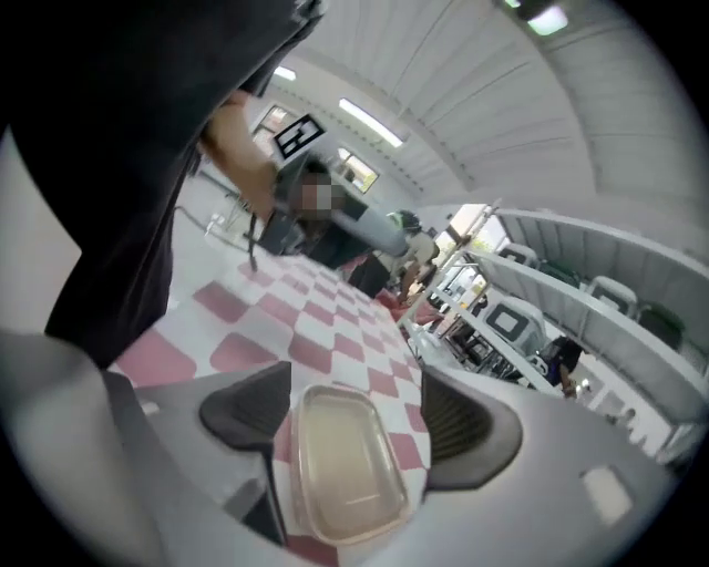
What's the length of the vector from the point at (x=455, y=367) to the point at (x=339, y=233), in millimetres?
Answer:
1543 mm
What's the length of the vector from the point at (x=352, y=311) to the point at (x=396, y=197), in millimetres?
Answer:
4938 mm
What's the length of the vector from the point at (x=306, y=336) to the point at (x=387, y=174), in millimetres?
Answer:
5191 mm
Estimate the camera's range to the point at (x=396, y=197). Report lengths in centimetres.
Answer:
462.1 cm
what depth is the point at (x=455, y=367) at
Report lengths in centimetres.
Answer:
119.5 cm
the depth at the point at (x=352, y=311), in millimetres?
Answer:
573 mm
